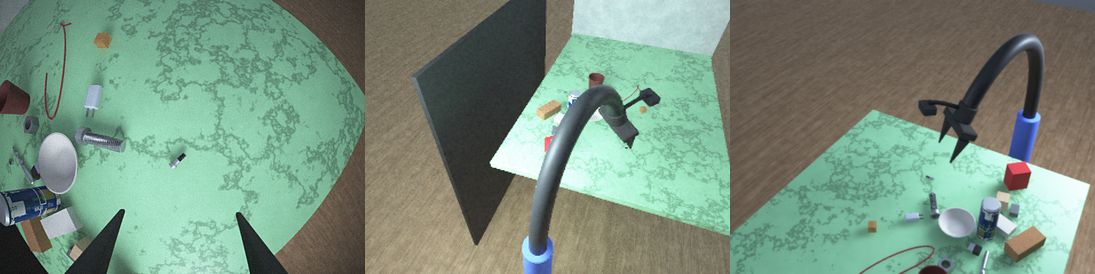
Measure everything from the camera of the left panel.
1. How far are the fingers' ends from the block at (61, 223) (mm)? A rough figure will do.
253 mm
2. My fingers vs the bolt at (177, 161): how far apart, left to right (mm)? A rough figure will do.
left 7 mm
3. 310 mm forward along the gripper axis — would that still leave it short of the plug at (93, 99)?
no
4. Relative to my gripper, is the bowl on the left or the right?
left
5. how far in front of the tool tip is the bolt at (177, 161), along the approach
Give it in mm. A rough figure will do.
100 mm
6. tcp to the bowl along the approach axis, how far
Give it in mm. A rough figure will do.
116 mm
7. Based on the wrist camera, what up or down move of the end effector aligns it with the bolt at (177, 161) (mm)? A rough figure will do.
up 8 mm
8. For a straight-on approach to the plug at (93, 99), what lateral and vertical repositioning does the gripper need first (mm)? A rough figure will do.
left 148 mm, up 97 mm
